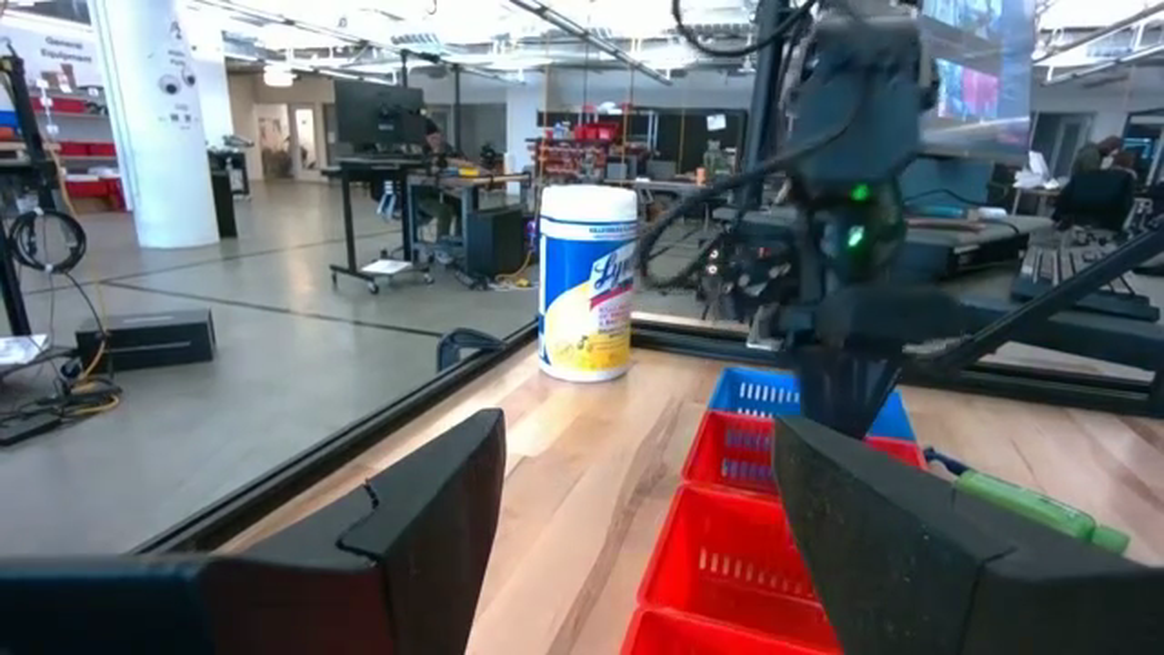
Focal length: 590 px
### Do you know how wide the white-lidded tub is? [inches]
It measures about 3.8 inches.

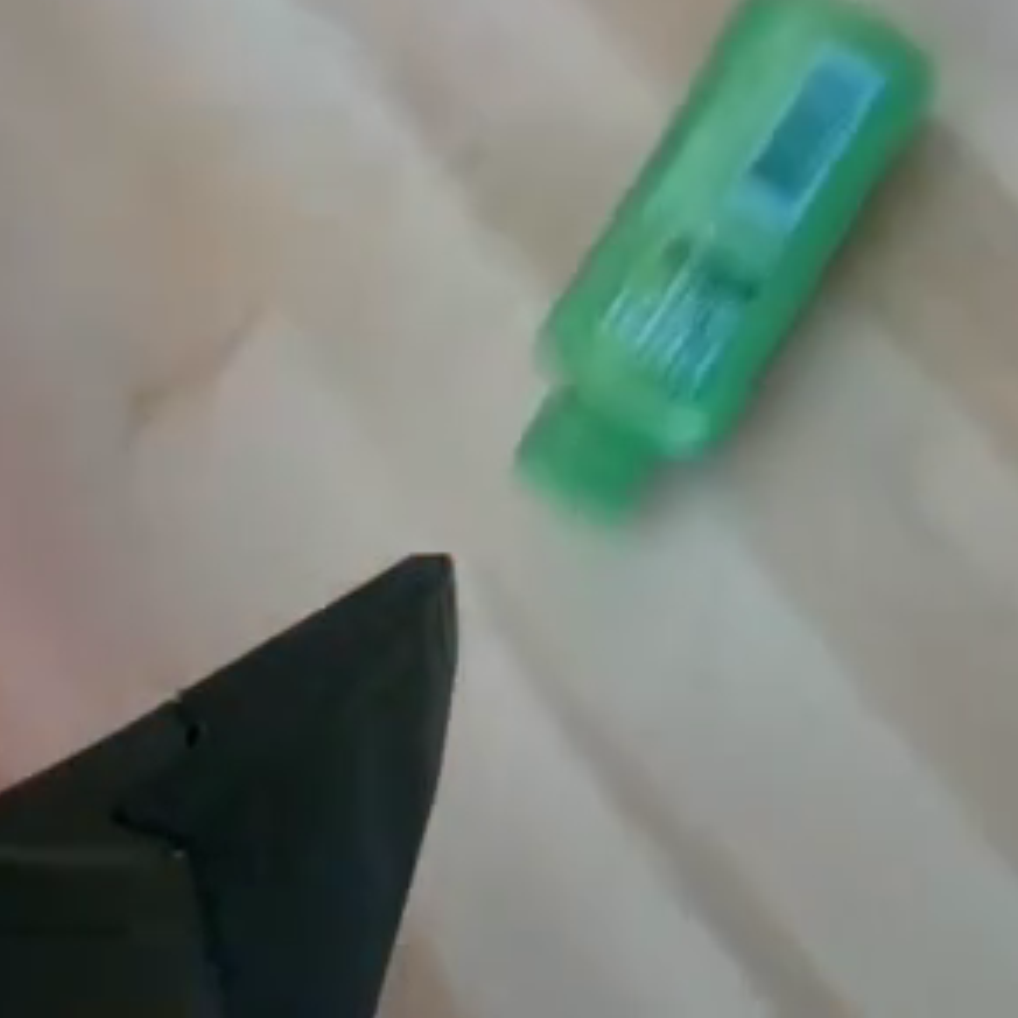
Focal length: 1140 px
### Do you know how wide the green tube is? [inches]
It measures about 1.5 inches.

